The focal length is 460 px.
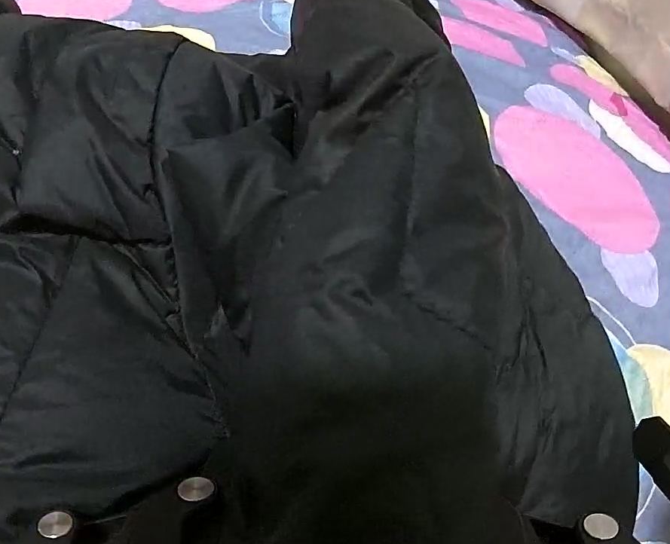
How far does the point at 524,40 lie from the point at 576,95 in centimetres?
13.6

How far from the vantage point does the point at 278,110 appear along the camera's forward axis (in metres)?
0.172

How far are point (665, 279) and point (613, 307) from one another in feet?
0.275

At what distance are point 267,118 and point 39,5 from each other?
0.425m

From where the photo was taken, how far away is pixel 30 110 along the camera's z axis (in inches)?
6.25

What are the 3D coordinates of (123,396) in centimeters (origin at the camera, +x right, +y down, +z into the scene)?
(-6.9, 4.0, 13.6)

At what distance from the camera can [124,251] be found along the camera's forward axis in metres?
0.167

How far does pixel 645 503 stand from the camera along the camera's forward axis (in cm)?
18.6

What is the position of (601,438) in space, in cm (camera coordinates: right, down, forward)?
(9.9, 6.1, 14.6)

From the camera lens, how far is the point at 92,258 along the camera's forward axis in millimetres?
162

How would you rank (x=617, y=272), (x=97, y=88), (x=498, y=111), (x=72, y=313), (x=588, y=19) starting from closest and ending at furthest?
(x=72, y=313) < (x=97, y=88) < (x=617, y=272) < (x=498, y=111) < (x=588, y=19)

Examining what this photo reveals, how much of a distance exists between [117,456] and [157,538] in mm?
74

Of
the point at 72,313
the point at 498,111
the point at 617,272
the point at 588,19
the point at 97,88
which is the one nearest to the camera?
the point at 72,313

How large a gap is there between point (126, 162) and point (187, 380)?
87 millimetres

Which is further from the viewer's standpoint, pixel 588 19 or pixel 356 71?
pixel 588 19

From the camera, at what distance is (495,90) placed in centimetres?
39.5

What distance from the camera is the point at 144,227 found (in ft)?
0.540

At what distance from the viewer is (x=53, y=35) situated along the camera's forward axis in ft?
0.570

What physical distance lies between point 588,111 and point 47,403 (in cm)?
51.8

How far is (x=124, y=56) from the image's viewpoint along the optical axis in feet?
0.568

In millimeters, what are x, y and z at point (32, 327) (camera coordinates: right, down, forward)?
(-108, 19, 140)

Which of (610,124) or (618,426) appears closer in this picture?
(618,426)
